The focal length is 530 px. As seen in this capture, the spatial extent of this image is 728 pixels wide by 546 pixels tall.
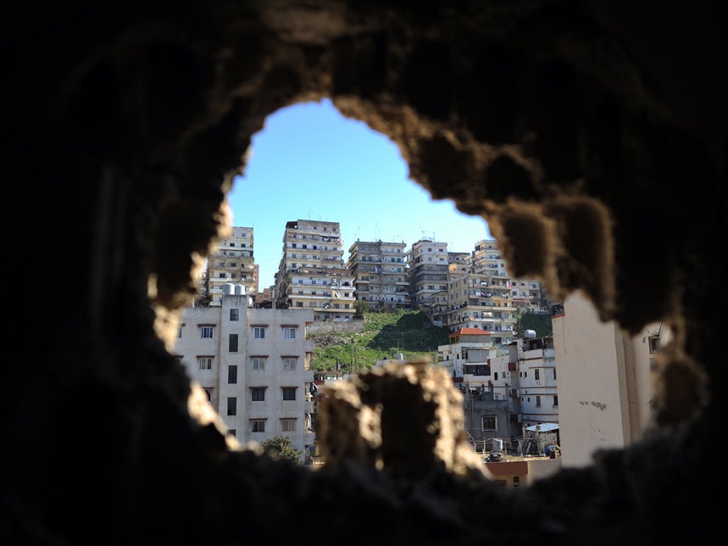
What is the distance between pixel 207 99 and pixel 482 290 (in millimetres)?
53106

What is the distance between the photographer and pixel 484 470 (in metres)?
6.68

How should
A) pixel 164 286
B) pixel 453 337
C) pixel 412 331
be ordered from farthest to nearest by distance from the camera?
pixel 412 331 → pixel 453 337 → pixel 164 286

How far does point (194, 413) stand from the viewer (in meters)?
4.13

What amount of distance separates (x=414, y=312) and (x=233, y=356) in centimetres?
3547

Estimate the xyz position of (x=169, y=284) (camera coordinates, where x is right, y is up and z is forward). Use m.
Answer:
(-1.69, -0.10, 4.61)

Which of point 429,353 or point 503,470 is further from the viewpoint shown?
point 429,353

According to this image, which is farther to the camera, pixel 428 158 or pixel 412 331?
pixel 412 331

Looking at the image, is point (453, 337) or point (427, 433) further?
point (453, 337)

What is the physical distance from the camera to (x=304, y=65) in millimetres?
4410

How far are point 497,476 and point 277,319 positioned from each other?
11487mm

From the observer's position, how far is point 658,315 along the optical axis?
423 cm

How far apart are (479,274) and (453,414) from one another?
5061 centimetres

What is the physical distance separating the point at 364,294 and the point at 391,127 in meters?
56.7

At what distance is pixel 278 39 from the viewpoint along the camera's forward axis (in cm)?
406

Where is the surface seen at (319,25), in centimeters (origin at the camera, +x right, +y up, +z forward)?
(-33, 184, 393)

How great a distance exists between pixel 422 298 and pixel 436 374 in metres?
56.1

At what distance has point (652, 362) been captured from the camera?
1254 cm

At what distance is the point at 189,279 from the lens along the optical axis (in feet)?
15.0

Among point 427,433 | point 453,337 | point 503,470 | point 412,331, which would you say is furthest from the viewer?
point 412,331

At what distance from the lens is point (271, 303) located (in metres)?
40.9

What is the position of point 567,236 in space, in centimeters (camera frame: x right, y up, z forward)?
(178, 31, 457)

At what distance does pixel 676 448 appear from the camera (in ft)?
12.6
